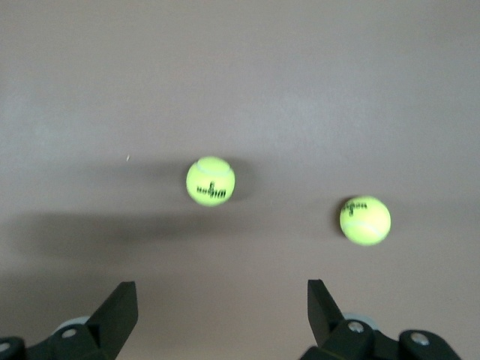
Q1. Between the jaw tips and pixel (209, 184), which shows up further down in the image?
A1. the jaw tips

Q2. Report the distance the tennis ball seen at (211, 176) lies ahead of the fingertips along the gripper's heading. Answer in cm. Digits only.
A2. 23.1

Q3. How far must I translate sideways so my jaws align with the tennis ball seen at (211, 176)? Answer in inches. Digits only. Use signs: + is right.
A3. -1.1

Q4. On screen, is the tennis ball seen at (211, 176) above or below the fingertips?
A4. above

